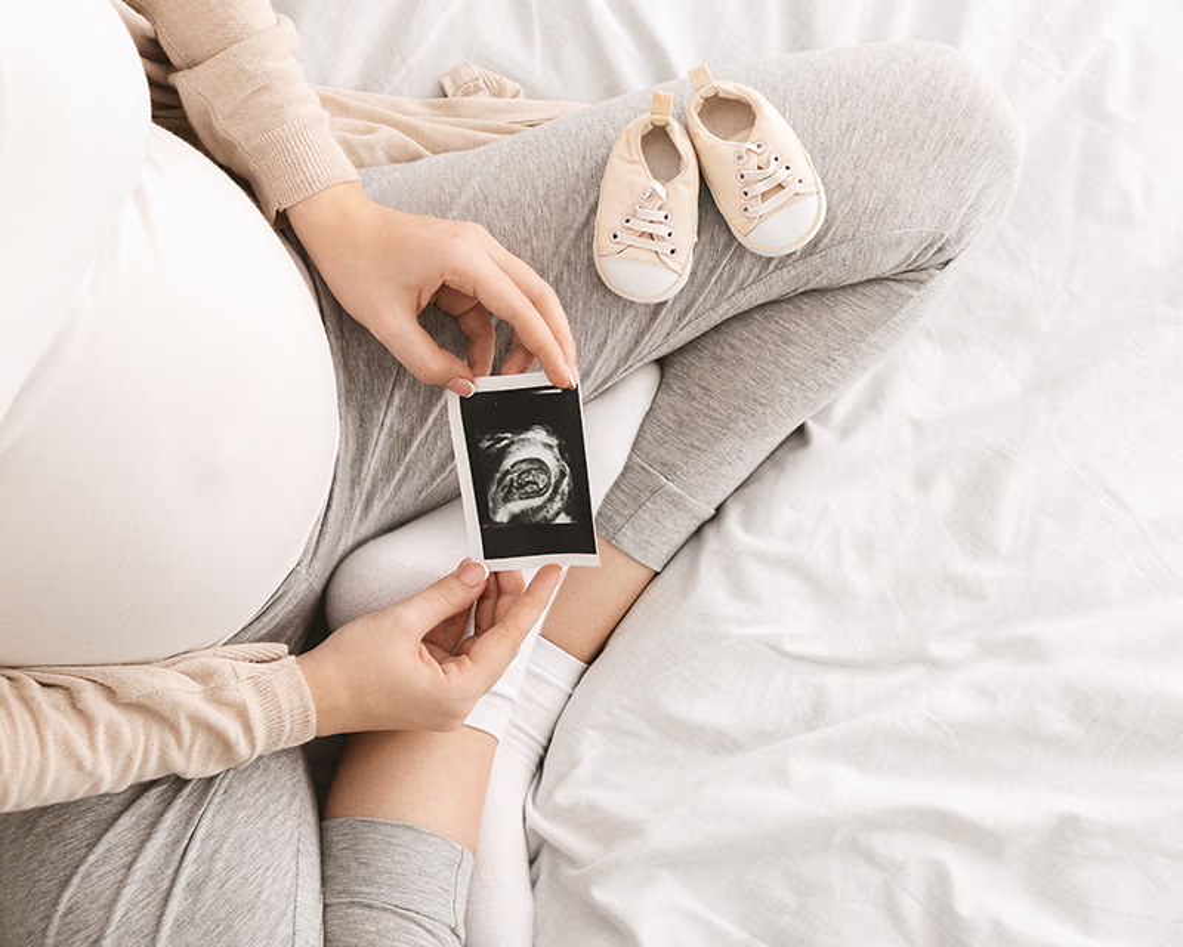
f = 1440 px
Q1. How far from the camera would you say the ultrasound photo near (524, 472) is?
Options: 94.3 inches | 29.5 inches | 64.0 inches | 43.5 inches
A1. 29.5 inches

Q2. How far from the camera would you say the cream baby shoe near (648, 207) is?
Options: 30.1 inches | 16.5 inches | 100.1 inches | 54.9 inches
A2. 30.1 inches

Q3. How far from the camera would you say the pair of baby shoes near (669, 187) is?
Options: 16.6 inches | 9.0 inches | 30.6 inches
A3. 30.6 inches

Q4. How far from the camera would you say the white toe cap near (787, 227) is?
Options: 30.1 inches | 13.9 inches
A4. 30.1 inches

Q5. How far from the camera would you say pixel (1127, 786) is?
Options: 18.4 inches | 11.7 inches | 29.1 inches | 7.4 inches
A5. 29.1 inches

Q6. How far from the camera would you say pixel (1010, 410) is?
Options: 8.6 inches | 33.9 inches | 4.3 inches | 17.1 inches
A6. 33.9 inches

